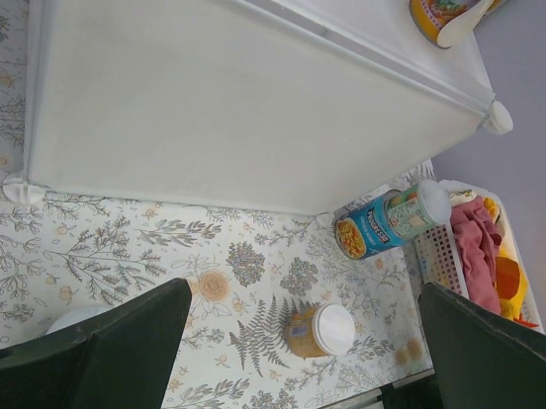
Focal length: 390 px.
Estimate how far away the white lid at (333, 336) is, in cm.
48.2
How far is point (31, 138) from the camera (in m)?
0.312
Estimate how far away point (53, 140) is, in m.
0.315
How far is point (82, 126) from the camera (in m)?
0.305
